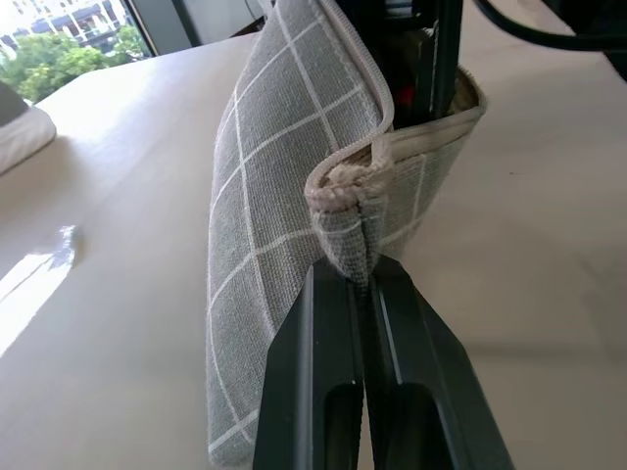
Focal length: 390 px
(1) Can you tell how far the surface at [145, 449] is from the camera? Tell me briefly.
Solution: 0.142 metres or so.
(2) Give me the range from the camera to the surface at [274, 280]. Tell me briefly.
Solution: Close to 0.108 metres.
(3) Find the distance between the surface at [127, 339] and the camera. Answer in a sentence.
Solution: That's 0.192 metres.
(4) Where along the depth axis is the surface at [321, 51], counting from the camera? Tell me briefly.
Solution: Estimated at 0.125 metres.
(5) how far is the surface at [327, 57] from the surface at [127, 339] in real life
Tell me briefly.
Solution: About 0.159 metres apart.
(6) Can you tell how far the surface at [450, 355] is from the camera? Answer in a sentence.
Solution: I'd estimate 0.065 metres.
